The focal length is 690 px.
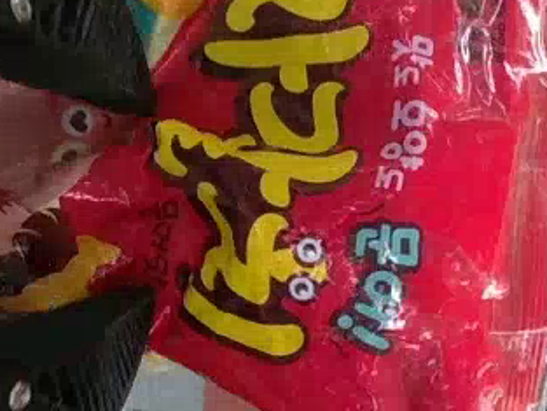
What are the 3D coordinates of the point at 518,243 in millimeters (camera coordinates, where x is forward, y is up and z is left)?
(143, -8, -52)

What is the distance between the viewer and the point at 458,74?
143mm

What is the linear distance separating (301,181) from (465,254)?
39 millimetres

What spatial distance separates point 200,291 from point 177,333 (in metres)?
0.012

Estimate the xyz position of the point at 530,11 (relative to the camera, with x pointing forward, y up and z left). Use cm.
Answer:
(14.3, 4.3, -5.6)

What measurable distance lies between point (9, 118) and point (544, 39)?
12.9 cm

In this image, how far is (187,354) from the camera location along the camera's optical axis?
6.56 inches

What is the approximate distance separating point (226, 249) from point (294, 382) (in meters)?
0.033

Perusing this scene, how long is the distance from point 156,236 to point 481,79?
0.277 ft

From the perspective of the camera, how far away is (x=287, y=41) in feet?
0.527

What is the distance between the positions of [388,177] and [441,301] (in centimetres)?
2.8

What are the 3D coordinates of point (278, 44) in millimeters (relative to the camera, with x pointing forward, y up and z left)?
(162, 37, -1)

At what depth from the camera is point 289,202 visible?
0.499 ft

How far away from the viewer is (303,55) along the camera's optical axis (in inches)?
6.23

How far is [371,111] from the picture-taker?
149mm

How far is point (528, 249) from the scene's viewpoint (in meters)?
0.144

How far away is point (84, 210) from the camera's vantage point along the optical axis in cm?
17.5

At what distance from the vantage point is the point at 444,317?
0.457 ft
